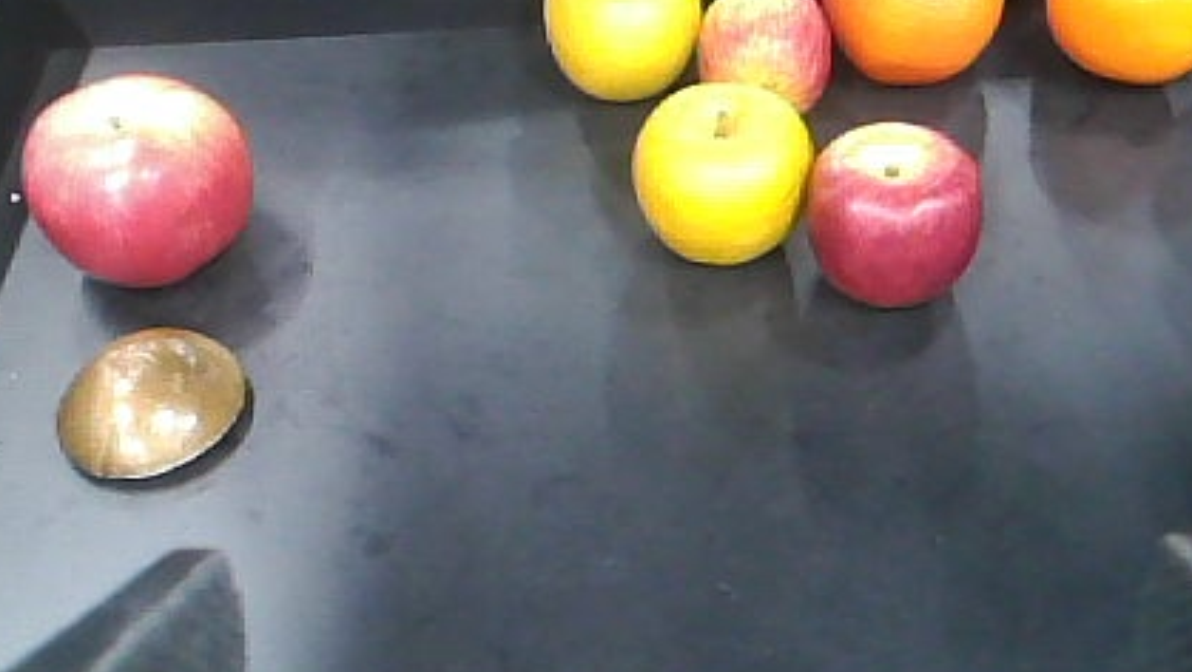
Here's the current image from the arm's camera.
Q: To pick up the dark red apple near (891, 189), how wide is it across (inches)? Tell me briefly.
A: It's about 2.9 inches across.
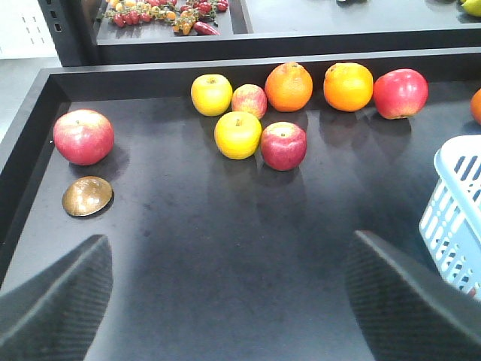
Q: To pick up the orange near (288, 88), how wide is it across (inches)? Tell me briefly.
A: It's about 3.5 inches across.
